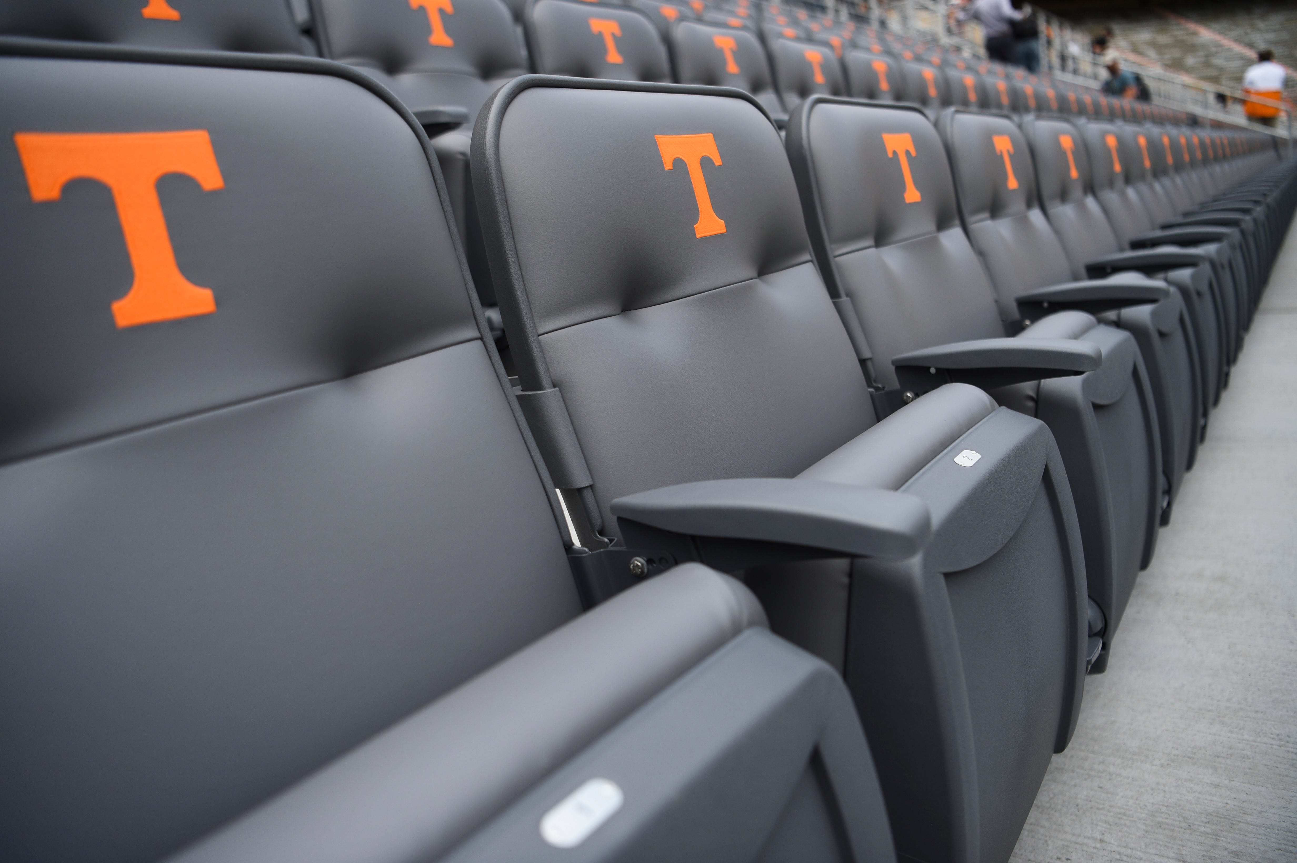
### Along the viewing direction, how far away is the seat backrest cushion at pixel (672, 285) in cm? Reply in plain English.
Approximately 93.1 centimeters.

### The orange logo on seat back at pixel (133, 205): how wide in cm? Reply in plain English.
About 12.7 centimeters across.

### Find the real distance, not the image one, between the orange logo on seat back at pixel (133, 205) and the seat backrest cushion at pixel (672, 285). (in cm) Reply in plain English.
49.5 centimeters or so.

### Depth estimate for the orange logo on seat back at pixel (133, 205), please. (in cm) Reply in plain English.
The camera is 61.0 centimeters from the orange logo on seat back at pixel (133, 205).

